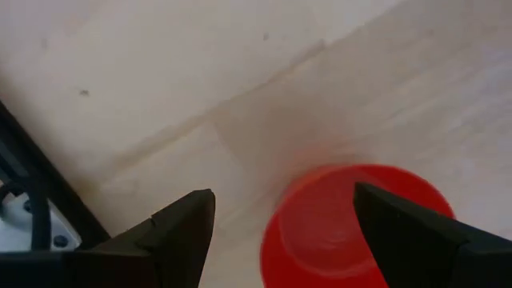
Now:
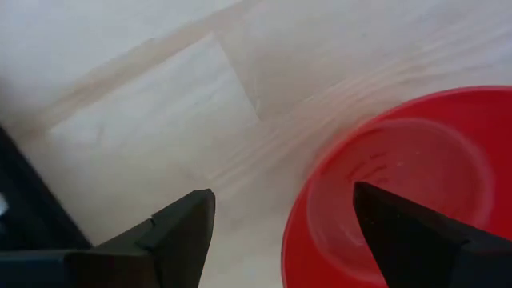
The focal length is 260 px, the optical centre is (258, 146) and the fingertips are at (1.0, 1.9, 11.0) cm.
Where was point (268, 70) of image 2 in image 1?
[247, 143]
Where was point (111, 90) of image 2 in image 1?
[143, 158]
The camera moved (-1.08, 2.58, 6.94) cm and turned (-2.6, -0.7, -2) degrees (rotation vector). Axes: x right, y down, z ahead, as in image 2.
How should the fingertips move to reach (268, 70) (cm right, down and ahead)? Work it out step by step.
Match in image 1: (247, 143)
Lens distortion: small
Corrected for the turn = (247, 143) rotated by (2.6, 0.7, 2) degrees = (250, 131)
Shift in y = 131 − 70 = 61 px
Pixels from centre = 131 − 146 = -15 px
Depth = (focal length × move down − pixels from centre × move ahead) / shift = (260 × 2.58 − (-15) × 6.94) / 61 = (670.8 − (-104.1)) / 61 = 774.9 / 61 = 12.7 cm
Right of the camera = (x − centre x) × depth / focal length = (268 − 258) × 12.7 / 260 = 0.5 cm
Down from the camera = (y − centre y) × depth / focal length = (70 − 146) × 12.7 / 260 = -3.7 cm
From the fingertips = (right, down, depth) − fingertips = (0.5, -3.7, 12.7) − (1.0, 1.9, 11.0) = (-0.5, -5.6, 1.7) cm
Between the fingers? no
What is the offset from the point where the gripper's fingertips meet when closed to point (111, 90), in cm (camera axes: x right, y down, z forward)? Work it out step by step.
Match in image 1: (143, 158)
Lens distortion: small
Corrected for the turn = (143, 158) rotated by (2.6, 0.7, 2) degrees = (147, 142)
Shift in y = 142 − 90 = 52 px
Pixels from centre = 142 − 146 = -4 px
Depth = (focal length × move down − pixels from centre × move ahead) / shift = (260 × 2.58 − (-4) × 6.94) / 52 = (670.8 − (-27.76)) / 52 = 698.56 / 52 = 13.4 cm
Right of the camera = (x − centre x) × depth / focal length = (111 − 258) × 13.4 / 260 = -7.6 cm
Down from the camera = (y − centre y) × depth / focal length = (90 − 146) × 13.4 / 260 = -2.9 cm
From the fingertips = (right, down, depth) − fingertips = (-7.6, -2.9, 13.4) − (1.0, 1.9, 11.0) = (-8.6, -4.8, 2.4) cm
Between the fingers? no
